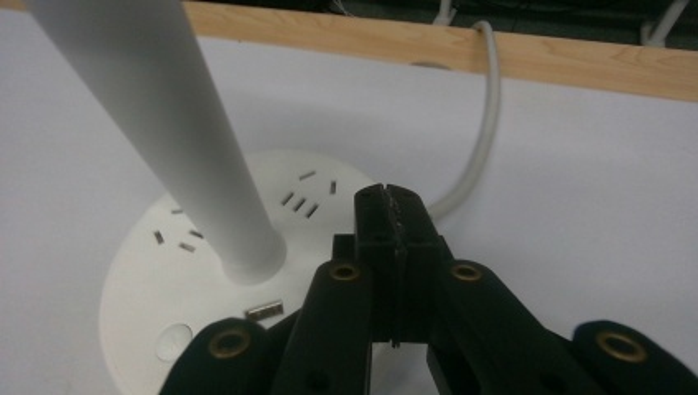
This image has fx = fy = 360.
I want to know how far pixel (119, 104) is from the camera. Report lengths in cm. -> Approximately 7.0 cm.
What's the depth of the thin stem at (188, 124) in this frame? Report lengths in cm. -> Maybe 7.6 cm.
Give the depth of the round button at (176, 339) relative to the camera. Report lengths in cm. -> Its depth is about 11.8 cm.
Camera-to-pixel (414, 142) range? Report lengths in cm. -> Roughly 20.9 cm from the viewpoint.
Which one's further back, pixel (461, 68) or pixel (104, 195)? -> pixel (461, 68)
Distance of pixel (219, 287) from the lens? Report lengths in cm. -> Approximately 12.8 cm.
